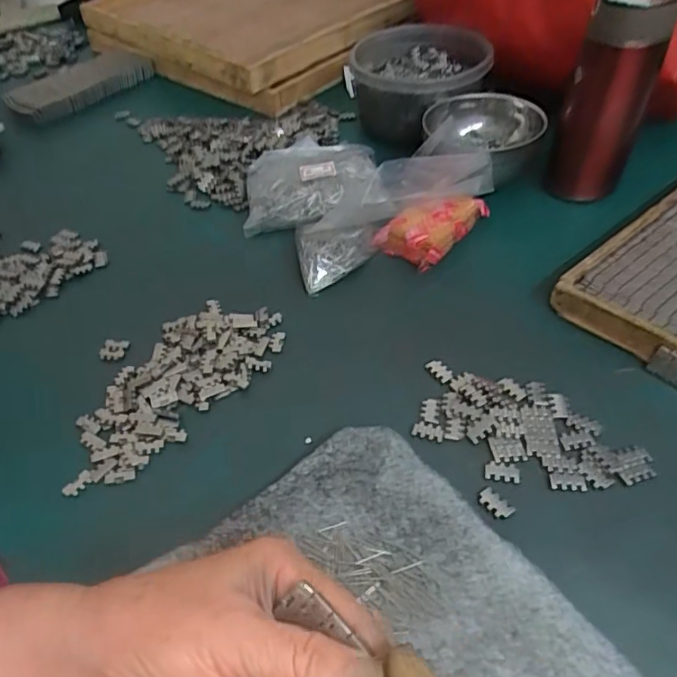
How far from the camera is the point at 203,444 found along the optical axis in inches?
15.04

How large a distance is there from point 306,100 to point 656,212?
43.3 cm

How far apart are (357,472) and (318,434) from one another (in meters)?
0.042

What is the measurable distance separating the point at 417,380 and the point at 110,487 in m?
0.223

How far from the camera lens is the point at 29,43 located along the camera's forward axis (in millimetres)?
950

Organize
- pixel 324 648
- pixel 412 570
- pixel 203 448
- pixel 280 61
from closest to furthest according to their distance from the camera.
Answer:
pixel 324 648
pixel 412 570
pixel 203 448
pixel 280 61

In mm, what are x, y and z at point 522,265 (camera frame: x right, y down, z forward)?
(152, -59, 508)

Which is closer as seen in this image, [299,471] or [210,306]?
[299,471]

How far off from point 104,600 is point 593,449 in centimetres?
29.8

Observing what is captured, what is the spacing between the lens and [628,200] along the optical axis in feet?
1.839

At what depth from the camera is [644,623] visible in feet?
0.973

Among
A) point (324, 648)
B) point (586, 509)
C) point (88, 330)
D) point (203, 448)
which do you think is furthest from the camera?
point (88, 330)

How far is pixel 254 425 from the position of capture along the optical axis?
1.278 feet

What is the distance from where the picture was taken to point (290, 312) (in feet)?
1.581

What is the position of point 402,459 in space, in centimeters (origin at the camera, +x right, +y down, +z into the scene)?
(3.8, 7.5, 35.3)

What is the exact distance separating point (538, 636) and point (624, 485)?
114 mm

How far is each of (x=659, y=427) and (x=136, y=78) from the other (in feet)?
2.431

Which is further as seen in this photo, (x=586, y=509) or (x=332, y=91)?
(x=332, y=91)

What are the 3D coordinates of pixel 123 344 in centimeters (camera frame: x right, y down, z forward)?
(-17.1, 0.5, 44.3)

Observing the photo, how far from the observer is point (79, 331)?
0.467 metres

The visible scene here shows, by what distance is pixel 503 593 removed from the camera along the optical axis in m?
0.299

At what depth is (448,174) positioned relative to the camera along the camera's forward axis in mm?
476

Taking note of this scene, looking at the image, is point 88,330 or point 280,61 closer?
point 88,330
